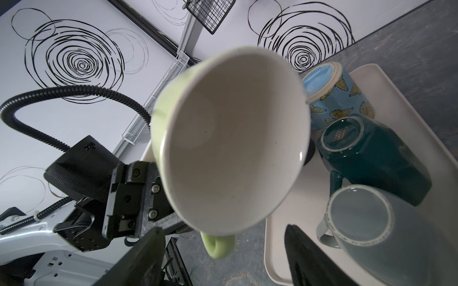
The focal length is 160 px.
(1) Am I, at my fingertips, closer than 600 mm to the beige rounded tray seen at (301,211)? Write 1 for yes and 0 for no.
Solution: 1
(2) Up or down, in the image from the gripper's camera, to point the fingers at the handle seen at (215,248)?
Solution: down
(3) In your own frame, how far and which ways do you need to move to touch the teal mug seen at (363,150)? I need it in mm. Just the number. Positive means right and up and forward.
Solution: (+147, +6, +81)
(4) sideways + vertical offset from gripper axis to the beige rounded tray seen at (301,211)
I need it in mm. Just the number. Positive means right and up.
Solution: (+149, -156)
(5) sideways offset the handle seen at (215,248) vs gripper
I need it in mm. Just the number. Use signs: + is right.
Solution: -4
